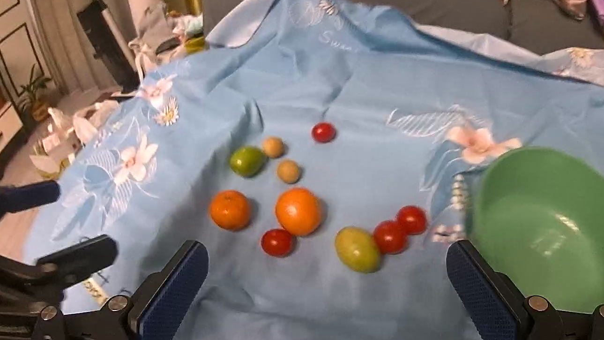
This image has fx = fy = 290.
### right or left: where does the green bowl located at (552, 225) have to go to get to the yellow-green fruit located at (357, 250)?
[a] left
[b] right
[a] left

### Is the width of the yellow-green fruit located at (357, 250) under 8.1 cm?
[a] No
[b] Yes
[b] Yes

